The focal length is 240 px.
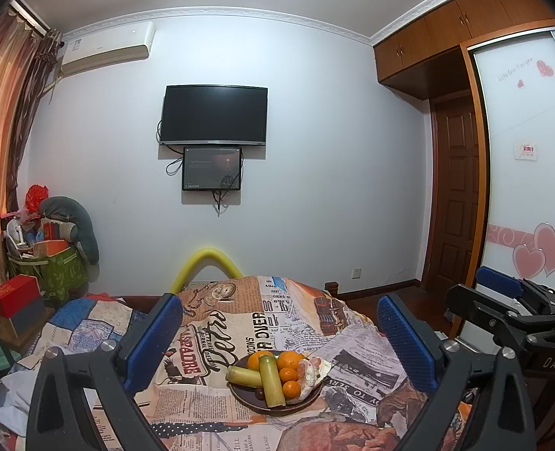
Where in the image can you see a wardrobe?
(530, 195)

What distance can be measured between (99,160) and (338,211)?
6.286ft

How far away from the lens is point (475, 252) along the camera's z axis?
1026mm

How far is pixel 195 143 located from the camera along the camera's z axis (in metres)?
1.457

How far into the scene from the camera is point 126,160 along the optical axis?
1.388 meters

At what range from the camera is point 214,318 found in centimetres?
65.6

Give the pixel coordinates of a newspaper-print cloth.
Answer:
[211, 434]

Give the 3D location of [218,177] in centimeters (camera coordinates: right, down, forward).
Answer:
(-39.1, -31.7, 151.0)

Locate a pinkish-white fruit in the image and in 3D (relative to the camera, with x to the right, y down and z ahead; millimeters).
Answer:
(309, 372), at (62, 285, 392)

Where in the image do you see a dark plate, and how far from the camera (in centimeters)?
(255, 406), 33.9 centimeters

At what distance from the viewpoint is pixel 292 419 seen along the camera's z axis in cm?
32.0

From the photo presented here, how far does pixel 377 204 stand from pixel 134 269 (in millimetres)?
2073

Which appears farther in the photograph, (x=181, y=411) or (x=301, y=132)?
(x=301, y=132)

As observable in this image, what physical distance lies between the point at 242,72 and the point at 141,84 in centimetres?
77.6

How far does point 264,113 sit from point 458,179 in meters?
1.807

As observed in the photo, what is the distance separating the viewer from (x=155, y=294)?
157.0cm

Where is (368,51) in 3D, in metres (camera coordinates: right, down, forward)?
(0.883, -1.707, 1.730)

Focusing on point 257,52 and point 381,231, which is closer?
point 257,52

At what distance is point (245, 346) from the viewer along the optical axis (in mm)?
568

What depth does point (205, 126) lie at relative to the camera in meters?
1.435

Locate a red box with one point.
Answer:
(13,295)

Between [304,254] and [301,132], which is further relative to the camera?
[304,254]
